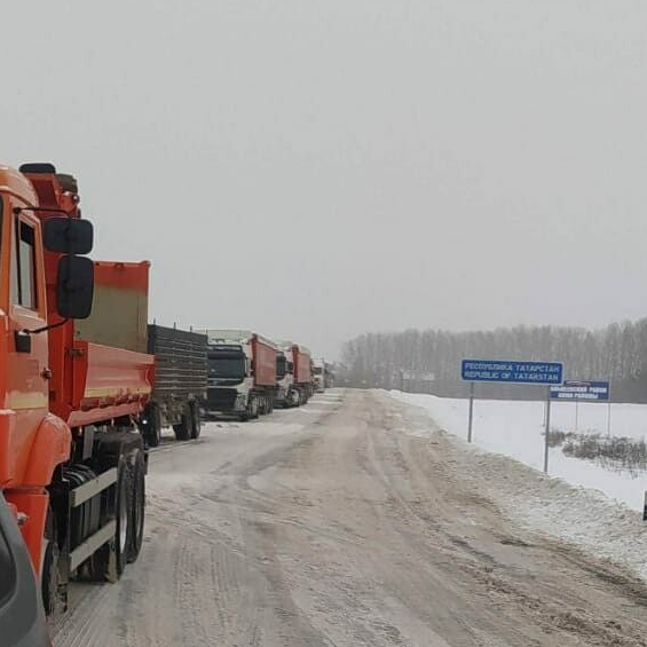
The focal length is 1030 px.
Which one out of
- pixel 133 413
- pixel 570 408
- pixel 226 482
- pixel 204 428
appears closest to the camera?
pixel 133 413

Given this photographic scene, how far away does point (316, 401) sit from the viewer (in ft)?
254

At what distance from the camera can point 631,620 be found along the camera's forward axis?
8.76 meters

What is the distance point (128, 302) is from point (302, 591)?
18.5ft

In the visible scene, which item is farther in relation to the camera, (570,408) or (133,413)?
(570,408)

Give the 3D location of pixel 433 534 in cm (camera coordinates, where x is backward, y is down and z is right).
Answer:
(-1336, 278, 144)

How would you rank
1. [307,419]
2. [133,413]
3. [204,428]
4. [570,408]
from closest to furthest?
[133,413] < [204,428] < [307,419] < [570,408]

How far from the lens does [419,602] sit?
29.7ft

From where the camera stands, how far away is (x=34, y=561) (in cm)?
563

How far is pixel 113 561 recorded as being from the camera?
942cm

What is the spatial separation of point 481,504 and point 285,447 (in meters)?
10.7

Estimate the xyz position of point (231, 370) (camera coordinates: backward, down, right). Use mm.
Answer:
(-37092, 1748, -3313)

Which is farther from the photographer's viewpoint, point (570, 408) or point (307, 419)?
point (570, 408)

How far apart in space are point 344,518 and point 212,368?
22.8 meters

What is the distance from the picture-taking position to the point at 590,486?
803 inches

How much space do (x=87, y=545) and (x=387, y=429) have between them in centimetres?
2957

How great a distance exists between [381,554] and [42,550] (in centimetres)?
615

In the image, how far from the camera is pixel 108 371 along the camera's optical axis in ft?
29.5

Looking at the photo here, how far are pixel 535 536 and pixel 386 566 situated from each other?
3639mm

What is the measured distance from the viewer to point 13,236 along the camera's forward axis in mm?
5972

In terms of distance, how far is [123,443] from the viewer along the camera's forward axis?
952 centimetres

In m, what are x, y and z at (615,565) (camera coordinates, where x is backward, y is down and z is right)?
(-11.67, 2.78, 3.34)
